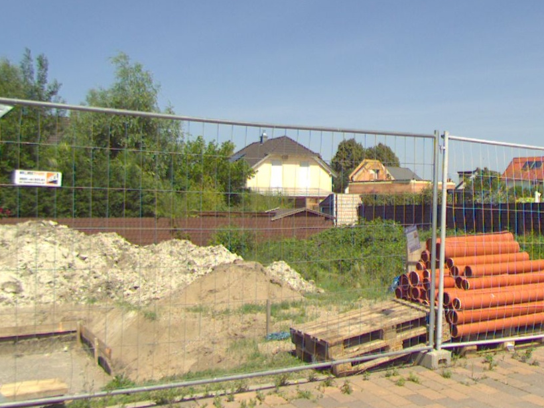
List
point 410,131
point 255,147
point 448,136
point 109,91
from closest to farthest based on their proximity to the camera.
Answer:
point 410,131 < point 448,136 < point 109,91 < point 255,147

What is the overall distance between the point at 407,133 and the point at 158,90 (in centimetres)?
3255

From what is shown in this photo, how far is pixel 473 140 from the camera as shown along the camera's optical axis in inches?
231

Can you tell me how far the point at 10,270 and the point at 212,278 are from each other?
7.09m

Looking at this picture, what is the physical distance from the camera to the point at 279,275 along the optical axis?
22.3m

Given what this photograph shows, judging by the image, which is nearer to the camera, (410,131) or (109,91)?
(410,131)

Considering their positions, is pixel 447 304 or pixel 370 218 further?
pixel 370 218

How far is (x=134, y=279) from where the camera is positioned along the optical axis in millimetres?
23270

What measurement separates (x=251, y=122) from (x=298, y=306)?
44.5ft

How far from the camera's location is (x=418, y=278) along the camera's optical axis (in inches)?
244

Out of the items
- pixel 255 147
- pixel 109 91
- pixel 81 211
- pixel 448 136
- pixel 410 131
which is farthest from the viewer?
pixel 255 147

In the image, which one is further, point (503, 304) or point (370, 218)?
point (370, 218)

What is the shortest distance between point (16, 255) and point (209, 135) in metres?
21.7

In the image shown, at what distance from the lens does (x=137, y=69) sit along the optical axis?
36161 mm

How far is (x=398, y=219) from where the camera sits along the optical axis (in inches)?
1341

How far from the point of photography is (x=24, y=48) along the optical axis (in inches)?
1340

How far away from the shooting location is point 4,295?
21.7m

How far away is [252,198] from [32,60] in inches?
579

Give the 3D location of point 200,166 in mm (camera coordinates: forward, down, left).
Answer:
(42023, -2238, 4420)

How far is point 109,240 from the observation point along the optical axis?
26.2m

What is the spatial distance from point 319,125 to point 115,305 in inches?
680

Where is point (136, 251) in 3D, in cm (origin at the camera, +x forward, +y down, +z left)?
(2452, 165, 485)

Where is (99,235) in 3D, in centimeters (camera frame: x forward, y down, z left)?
(2631, 119, 658)
